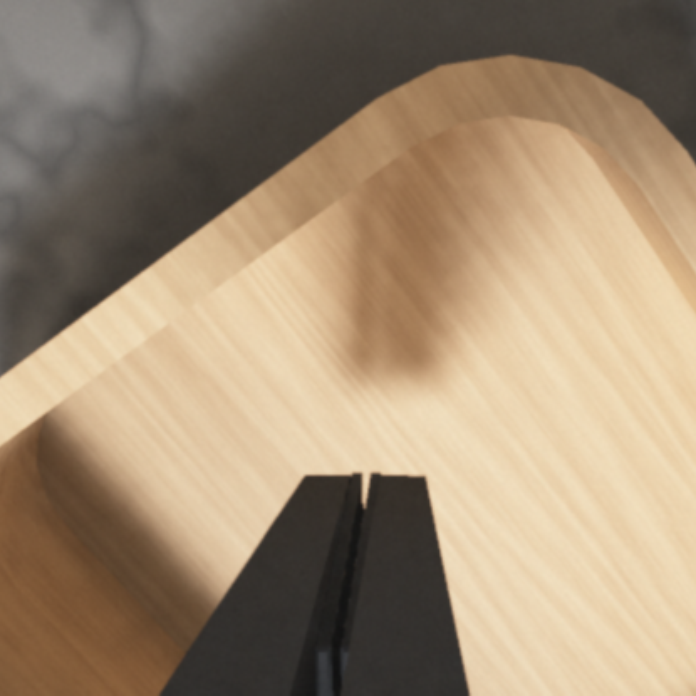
fingertips to the tray at pixel (475, 384): right: 0.016 m; up: 0.009 m; forward: 0.027 m
fingertips to the spot at pixel (475, 321): right: 0.016 m; up: 0.021 m; forward: 0.027 m
fingertips to the spot at pixel (418, 317): right: 0.007 m; up: 0.021 m; forward: 0.027 m
fingertips to the spot at pixel (76, 589): left: 0.051 m; down: 0.023 m; forward: 0.017 m
